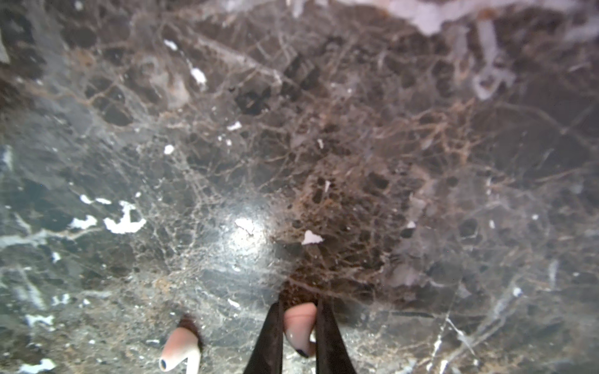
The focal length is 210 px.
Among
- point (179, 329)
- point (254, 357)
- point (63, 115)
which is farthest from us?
point (179, 329)

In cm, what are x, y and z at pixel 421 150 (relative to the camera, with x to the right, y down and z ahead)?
(4.3, -1.4, 7.2)

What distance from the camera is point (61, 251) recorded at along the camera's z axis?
10.5cm

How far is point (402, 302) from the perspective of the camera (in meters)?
0.09

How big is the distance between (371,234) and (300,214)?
0.03m

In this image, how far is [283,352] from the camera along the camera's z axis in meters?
0.11

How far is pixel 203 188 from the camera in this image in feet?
0.28

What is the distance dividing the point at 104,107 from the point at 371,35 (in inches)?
3.95

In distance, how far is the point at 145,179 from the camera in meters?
0.09

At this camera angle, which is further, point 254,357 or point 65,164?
point 65,164

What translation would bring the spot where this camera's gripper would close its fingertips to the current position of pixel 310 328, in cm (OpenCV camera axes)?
(0.7, 0.5, -0.3)

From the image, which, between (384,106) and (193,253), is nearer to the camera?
(384,106)

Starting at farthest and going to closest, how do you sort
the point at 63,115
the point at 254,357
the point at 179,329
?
the point at 179,329, the point at 63,115, the point at 254,357

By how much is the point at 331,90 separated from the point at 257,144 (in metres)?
0.03

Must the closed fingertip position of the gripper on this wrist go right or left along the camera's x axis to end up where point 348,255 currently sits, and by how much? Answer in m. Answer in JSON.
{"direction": "right", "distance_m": 0.022}

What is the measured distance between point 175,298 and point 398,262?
0.11m

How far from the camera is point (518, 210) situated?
7.4cm

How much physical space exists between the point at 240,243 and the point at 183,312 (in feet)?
0.17

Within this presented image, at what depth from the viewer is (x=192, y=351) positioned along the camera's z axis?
0.11 meters

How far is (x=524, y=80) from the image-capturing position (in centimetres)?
6.3

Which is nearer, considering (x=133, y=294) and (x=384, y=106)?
(x=384, y=106)

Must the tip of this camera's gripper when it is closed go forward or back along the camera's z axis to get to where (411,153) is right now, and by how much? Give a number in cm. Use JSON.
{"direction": "back", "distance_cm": 2.1}

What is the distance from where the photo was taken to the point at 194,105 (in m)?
0.08

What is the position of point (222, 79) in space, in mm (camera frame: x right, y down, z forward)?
(-26, -37, 73)

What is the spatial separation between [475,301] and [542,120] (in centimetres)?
6.7

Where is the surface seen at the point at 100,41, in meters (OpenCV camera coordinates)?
(-0.070, -0.051, 0.075)

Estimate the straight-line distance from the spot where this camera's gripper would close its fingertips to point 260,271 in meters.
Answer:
0.02
